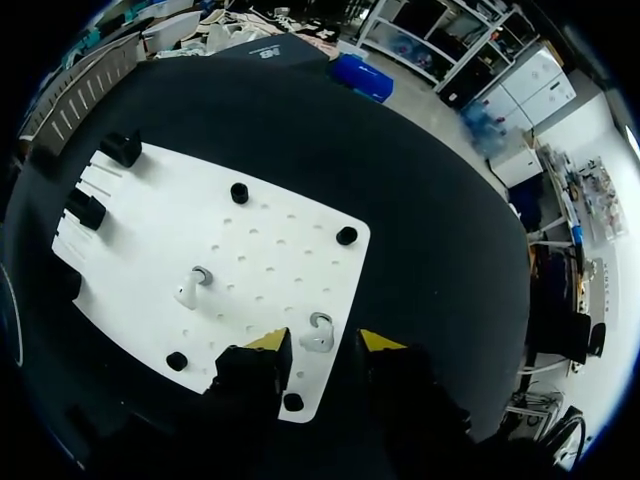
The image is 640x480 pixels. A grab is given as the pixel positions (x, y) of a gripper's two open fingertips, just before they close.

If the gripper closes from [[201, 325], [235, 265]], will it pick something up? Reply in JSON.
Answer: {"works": false, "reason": "slips"}

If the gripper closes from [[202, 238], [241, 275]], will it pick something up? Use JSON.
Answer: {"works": false, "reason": "misses"}

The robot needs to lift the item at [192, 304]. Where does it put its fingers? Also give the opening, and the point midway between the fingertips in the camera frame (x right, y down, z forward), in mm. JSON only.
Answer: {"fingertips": [[176, 275], [221, 299]], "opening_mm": 34, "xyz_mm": [-77, 22, 112]}

